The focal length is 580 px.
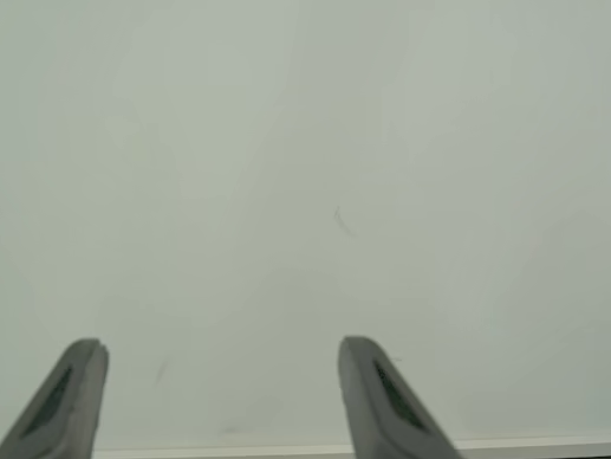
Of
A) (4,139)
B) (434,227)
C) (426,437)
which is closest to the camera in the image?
(426,437)

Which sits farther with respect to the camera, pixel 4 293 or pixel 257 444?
pixel 257 444

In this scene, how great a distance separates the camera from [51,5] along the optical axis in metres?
0.514

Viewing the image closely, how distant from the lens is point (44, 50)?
52.6 cm

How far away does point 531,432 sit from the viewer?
0.758 metres

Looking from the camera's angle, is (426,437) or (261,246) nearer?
(426,437)

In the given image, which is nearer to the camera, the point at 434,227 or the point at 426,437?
the point at 426,437

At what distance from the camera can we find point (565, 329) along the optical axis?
70.3 centimetres

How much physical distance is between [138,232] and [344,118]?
23.5 cm

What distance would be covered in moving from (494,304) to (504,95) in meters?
0.226

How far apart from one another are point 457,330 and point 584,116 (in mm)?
251

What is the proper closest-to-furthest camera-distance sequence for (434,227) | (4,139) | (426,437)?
(426,437) → (4,139) → (434,227)

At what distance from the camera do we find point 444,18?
0.566 m

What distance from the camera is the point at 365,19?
55.7cm

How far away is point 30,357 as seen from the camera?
0.635 m

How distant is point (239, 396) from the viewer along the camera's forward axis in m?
0.689

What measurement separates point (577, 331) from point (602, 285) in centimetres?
6.0

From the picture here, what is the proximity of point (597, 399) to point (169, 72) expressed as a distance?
0.633 metres

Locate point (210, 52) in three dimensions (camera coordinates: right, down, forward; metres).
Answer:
(-0.087, -0.161, 0.548)

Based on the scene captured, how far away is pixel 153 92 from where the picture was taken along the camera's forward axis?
0.553 meters

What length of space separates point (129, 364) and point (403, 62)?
0.435 metres

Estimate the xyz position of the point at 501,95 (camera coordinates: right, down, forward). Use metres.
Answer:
(0.180, -0.123, 0.597)

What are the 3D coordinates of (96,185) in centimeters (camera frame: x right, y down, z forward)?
(-21.1, -4.6, 57.6)
